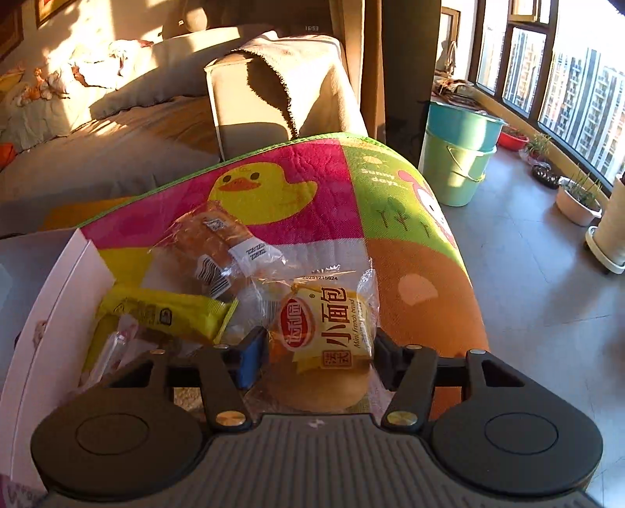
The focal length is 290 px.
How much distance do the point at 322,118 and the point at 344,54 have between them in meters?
0.403

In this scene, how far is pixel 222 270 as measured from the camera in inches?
7.21

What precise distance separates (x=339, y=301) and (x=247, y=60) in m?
0.487

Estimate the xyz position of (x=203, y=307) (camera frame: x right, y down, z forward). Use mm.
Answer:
(-66, 24, 159)

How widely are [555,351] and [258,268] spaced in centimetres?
106.3

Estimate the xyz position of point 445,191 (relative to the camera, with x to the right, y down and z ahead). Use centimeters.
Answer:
(55.8, -32.0, 115.9)

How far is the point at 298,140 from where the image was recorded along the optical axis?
0.383 metres

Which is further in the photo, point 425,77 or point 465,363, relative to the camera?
point 425,77

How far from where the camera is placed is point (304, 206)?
281 mm

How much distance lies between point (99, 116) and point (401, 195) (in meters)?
1.405

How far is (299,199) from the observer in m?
0.288

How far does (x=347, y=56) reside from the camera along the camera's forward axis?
0.682 meters

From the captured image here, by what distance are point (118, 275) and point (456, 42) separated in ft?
12.285

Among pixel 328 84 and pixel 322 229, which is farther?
pixel 328 84

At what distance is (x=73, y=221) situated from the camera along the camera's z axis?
0.973 ft

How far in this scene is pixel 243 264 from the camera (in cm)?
18.7

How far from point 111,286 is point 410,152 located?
1.158 metres

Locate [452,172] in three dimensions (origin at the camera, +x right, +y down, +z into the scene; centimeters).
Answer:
(55.5, -38.3, 106.8)

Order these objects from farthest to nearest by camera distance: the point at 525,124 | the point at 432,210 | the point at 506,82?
1. the point at 506,82
2. the point at 525,124
3. the point at 432,210

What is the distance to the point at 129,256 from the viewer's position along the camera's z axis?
0.240 metres

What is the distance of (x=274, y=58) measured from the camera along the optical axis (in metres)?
0.400

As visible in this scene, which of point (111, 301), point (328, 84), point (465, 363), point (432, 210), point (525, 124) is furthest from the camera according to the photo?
point (525, 124)
